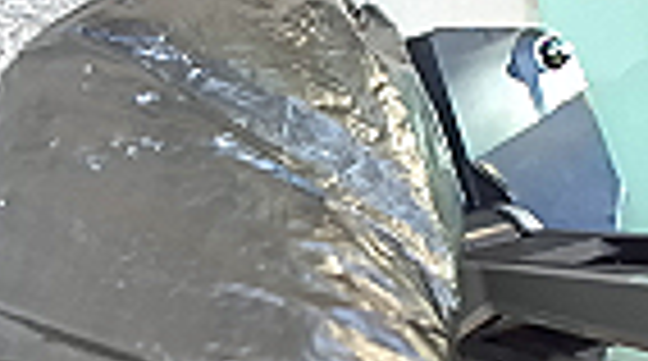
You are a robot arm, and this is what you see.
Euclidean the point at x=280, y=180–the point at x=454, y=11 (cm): 88
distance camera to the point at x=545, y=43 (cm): 58
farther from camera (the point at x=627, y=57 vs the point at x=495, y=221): point at x=627, y=57
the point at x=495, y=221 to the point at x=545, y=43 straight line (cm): 32
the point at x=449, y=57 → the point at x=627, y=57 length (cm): 51
